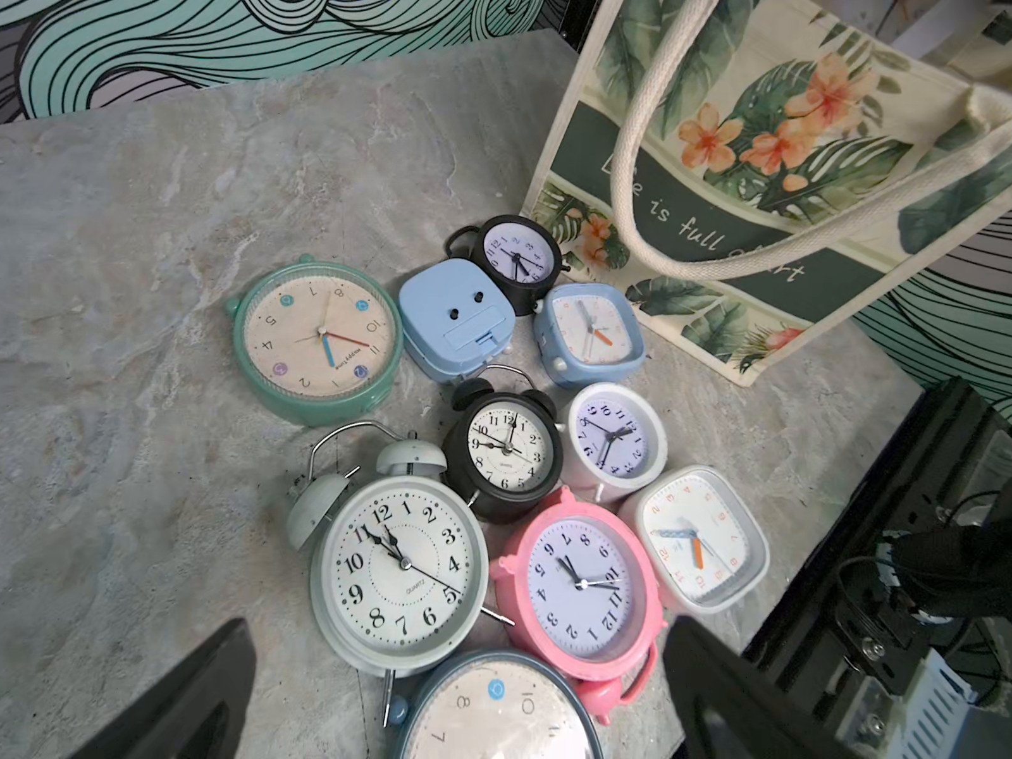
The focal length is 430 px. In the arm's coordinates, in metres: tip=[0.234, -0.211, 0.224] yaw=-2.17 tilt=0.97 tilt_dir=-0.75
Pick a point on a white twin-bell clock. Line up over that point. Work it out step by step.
White twin-bell clock: at (399, 571)
Where the gripper would land: (396, 629)
Error right in the picture ≈ 0.000 m
Error up in the picture ≈ 0.029 m
Picture right, in the arm's axes = (cos(yaw), sin(yaw)) = (cos(-2.17), sin(-2.17)) = (-0.564, -0.826)
Picture up, in the arm's axes = (-sin(yaw), cos(yaw)) = (0.826, -0.564)
Move = error right · picture right + error up · picture up = 0.000 · (-0.564, -0.826) + 0.029 · (0.826, -0.564) = (0.024, -0.016) m
New position = tip + move = (0.234, -0.211) + (0.024, -0.016) = (0.258, -0.227) m
Length of the move = √(0.024² + (-0.016)²) = 0.029 m
Lined up to begin with (within 0.02 m)? 0.029 ≥ 0.02, so no
